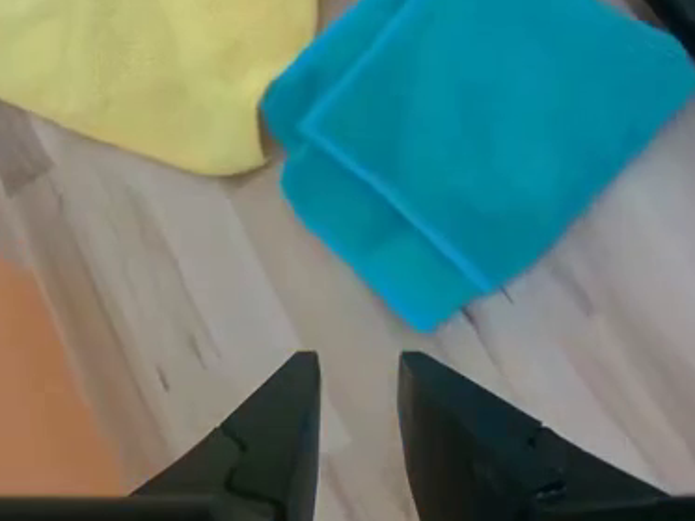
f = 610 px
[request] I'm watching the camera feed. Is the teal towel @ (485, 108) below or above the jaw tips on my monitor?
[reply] The teal towel @ (485, 108) appears above the jaw tips in the camera image.
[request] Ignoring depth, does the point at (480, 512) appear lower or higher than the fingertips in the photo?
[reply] The point at (480, 512) is lower in the photo.
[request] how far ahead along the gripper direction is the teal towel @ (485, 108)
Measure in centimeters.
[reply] Approximately 19.5 cm.
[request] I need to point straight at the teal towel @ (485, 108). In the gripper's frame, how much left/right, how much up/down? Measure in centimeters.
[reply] You'd move 7.5 cm to the right and 2.6 cm up.
